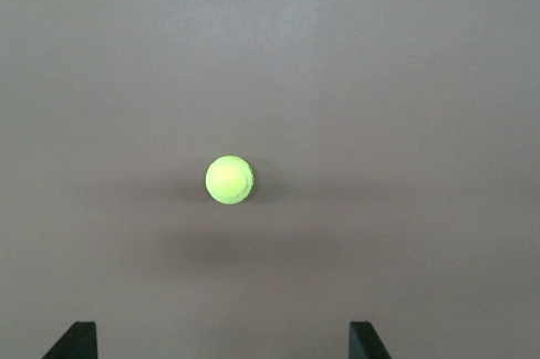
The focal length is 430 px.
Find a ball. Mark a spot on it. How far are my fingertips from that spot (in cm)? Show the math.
Where the fingertips would meet: at (224, 327), depth ≈ 16.4 cm
Ball: at (228, 179), depth ≈ 57.3 cm
Forward = object depth - fingertip depth = 57.3 - 16.4 = 40.9 cm
Right of the fingertips ≈ -2.0 cm
Down from the fingertips ≈ -4.4 cm
Distance = sqrt(forward^2 + right^2 + down^2) = sqrt(40.9^2 + (-2.0)^2 + (-4.4)^2) = 41.2 cm
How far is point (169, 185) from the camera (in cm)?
62.3
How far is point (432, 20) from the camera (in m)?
0.573
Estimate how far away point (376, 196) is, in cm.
61.9
